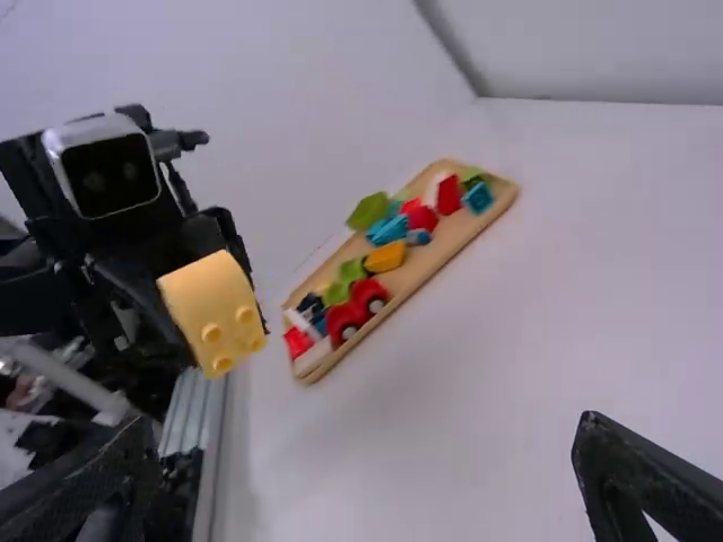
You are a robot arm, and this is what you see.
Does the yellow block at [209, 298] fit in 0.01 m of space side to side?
no
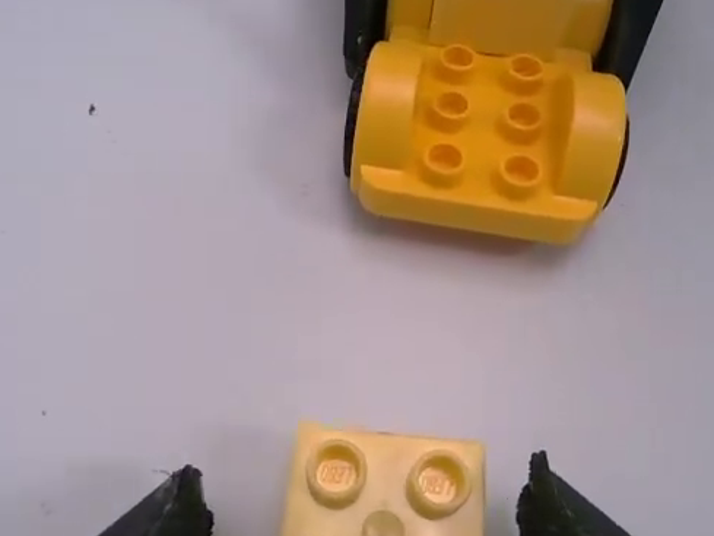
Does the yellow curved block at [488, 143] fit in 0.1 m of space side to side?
yes
